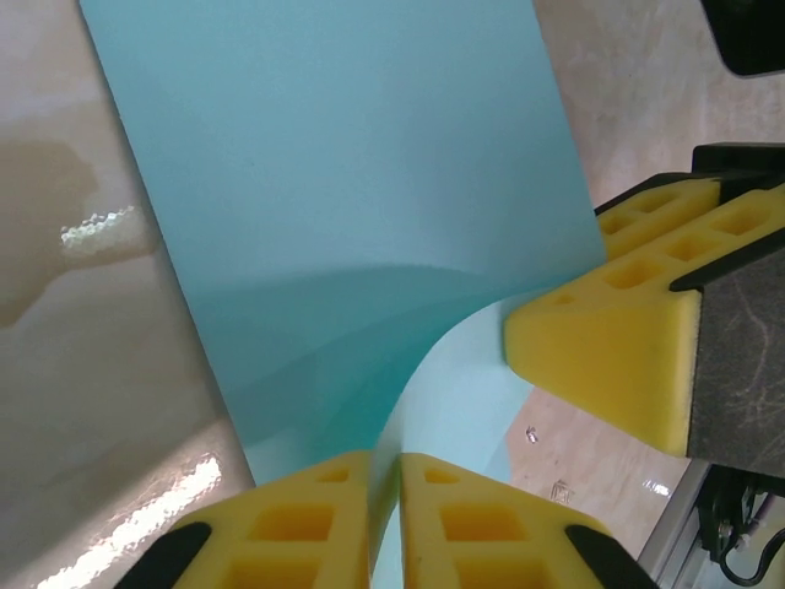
Question: How big is the gap between the gripper tips and the paper near (344, 184)? Use m. Digits only.
Answer: 0.061

